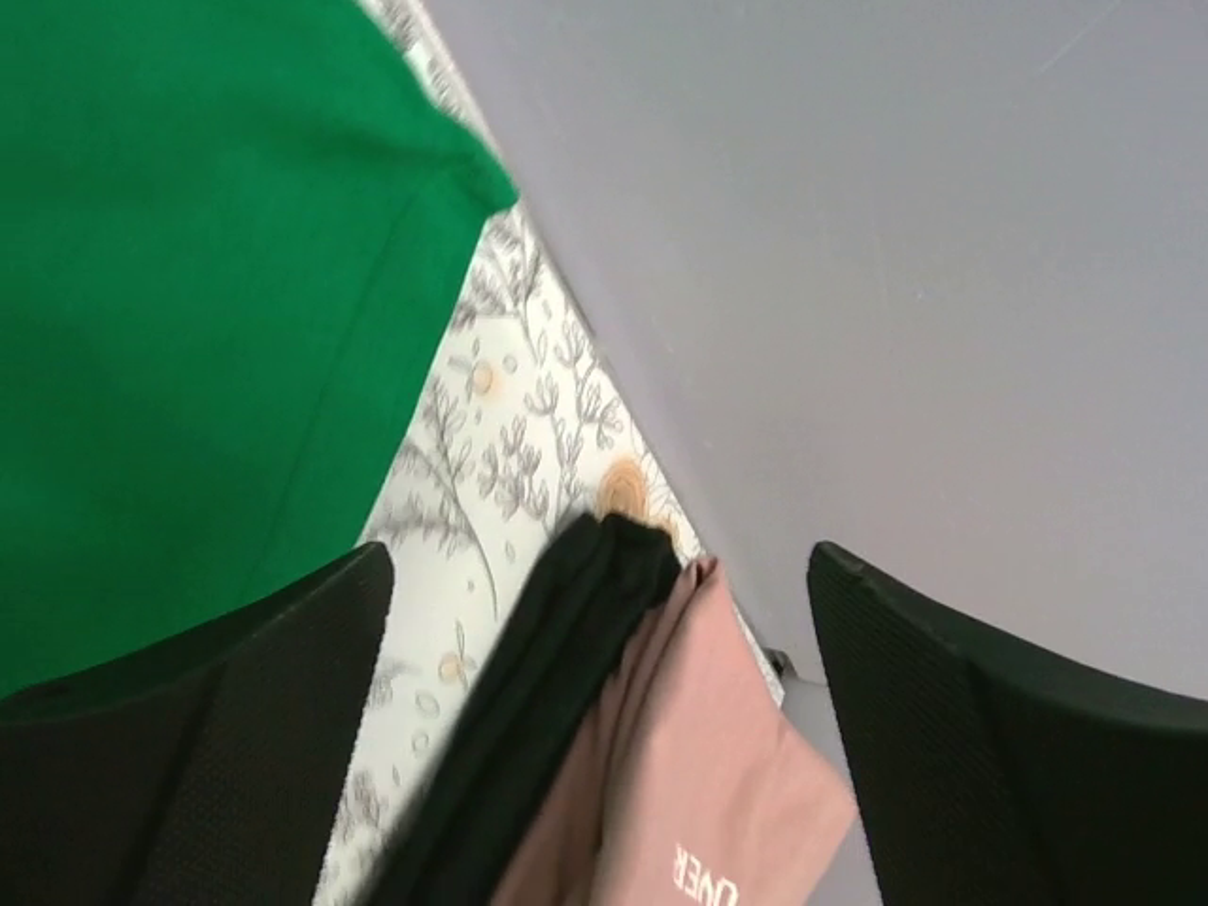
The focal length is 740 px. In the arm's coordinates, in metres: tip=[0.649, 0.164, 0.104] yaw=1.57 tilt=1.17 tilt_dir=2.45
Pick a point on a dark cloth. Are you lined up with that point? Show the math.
Dark cloth: pixel (606, 570)
Spot straight below the gripper: (344, 520)
Gap right in the picture ≈ 0.105 m
Gap up in the picture ≈ -0.033 m
Picture right, in the arm's axes = (cos(yaw), sin(yaw)) = (cos(1.57), sin(1.57)) = (0.001, 1.000)
Picture up, in the arm's axes = (-sin(yaw), cos(yaw)) = (-1.000, 0.001)
Move = gap right * picture right + gap up * picture up = 0.105 * (0.001, 1.000) + (-0.033) * (-1.000, 0.001) = (0.033, 0.105) m
Target = tip + move = (0.649, 0.164) + (0.033, 0.105) = (0.682, 0.269) m
Distance to move = sqrt(0.033^2 + 0.105^2) = 0.110 m
Lined up (within 0.02 m)? 0.110 >= 0.02, so no
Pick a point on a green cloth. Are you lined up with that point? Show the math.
Green cloth: pixel (246, 208)
Spot straight below the gripper: (344, 520)
Gap right in the picture ≈ -0.025 m
Gap up in the picture ≈ 0.074 m
Picture right, in the arm's axes = (cos(yaw), sin(yaw)) = (cos(1.57), sin(1.57)) = (0.001, 1.000)
Picture up, in the arm's axes = (-sin(yaw), cos(yaw)) = (-1.000, 0.001)
Move = gap right * picture right + gap up * picture up = -0.025 * (0.001, 1.000) + 0.074 * (-1.000, 0.001) = (-0.074, -0.025) m
Target = tip + move = (0.649, 0.164) + (-0.074, -0.025) = (0.575, 0.139) m
Distance to move = sqrt((-0.074)^2 + (-0.025)^2) = 0.078 m
Lined up (within 0.02 m)? 0.078 >= 0.02, so no
